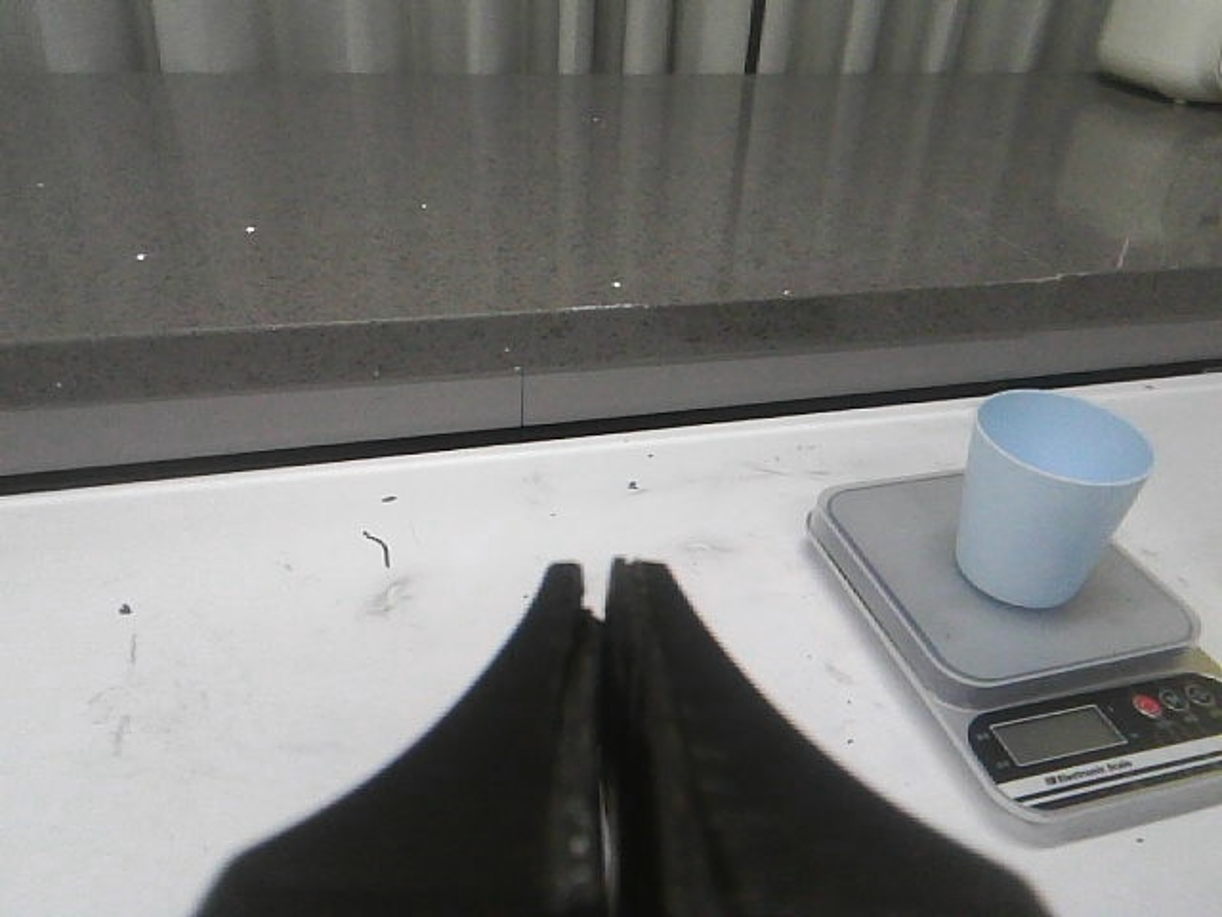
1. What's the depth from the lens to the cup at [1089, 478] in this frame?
about 42.9 cm
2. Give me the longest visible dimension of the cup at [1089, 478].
about 10.0 cm
